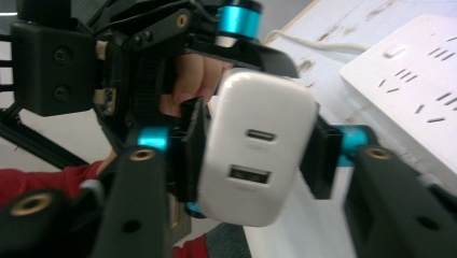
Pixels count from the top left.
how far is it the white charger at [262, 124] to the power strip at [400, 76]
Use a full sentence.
The segment joining the white charger at [262, 124] and the power strip at [400, 76] has a length of 165 mm.
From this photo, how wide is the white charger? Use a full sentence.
Side to side, the width of the white charger is about 33 mm.
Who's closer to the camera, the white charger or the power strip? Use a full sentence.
Of the two, the white charger and the power strip, the one nearest the camera is the white charger.
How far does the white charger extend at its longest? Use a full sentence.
The physical length of the white charger comes to roughly 56 mm.
